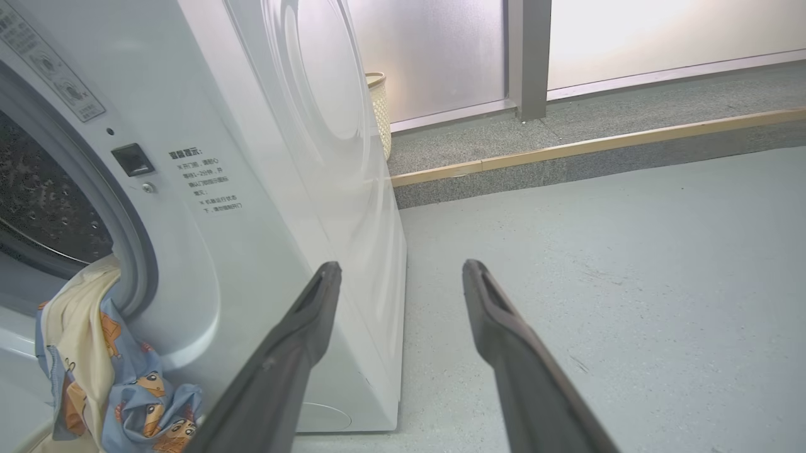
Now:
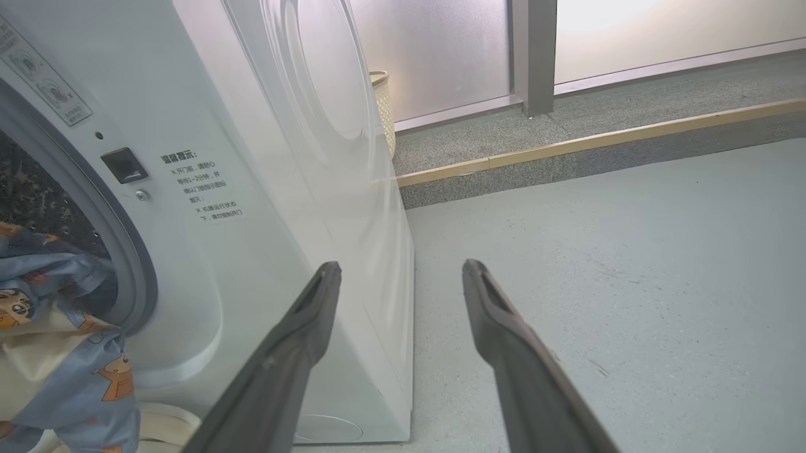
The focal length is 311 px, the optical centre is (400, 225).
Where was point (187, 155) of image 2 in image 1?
[193, 151]
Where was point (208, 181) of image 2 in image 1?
[212, 176]
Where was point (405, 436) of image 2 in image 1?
[392, 426]
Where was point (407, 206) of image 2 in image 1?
[400, 206]
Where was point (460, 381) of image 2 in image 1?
[447, 375]
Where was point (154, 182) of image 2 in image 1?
[160, 175]
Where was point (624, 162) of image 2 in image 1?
[613, 167]
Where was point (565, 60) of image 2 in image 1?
[558, 67]
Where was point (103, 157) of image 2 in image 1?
[113, 151]
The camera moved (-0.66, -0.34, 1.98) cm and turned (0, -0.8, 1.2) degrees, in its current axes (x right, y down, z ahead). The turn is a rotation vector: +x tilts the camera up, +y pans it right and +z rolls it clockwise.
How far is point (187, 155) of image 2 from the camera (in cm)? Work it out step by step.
In image 1: (193, 151)
Lens distortion: small
With the camera's turn undone = (193, 151) rotated by (0, 0.8, -1.2) degrees = (198, 156)
Disparity in x = 198 - 187 = 11 px
Pixels from centre = 198 - 400 = -202 px
Depth = (focal length · move right - pixels from centre · move ahead) / disparity = (311 · (-0.66) - (-202) · 1.98) / 11 = (-205.26 - (-399.96)) / 11 = 194.7 / 11 = 17.7 cm
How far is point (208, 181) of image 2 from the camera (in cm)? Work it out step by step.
In image 1: (212, 176)
Lens distortion: small
With the camera's turn undone = (212, 176) rotated by (0, 0.8, -1.2) degrees = (217, 180)
Disparity in x = 217 - 208 = 9 px, too small to triangulate
Depth by eye ≈ 19.2 cm
